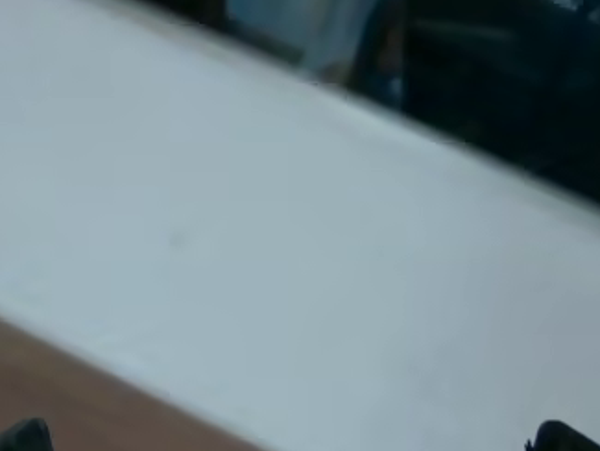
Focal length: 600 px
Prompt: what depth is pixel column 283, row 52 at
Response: Around 65 cm

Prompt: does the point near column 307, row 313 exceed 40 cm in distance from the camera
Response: Yes

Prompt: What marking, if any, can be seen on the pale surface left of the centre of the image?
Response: A small, faint grey spot.

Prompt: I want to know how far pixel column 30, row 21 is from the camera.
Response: Around 63 cm

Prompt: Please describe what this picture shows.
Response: The picture is a blurry, tilted view of a broad, pale surface running diagonally between a brown area at the lower left and a dark area at the upper right, with black tips visible in both bottom corners.

